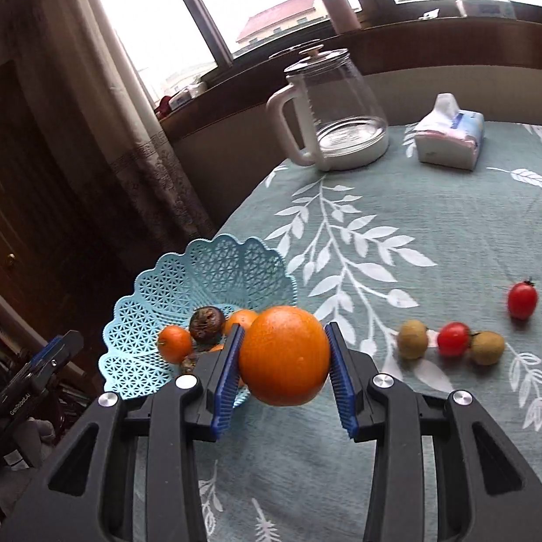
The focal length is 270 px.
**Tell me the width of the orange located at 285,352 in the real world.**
34 millimeters.

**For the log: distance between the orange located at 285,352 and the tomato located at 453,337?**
138 millimeters.

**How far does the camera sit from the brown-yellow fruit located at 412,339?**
173 millimeters.

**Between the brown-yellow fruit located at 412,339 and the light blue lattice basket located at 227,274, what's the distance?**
212 millimeters.

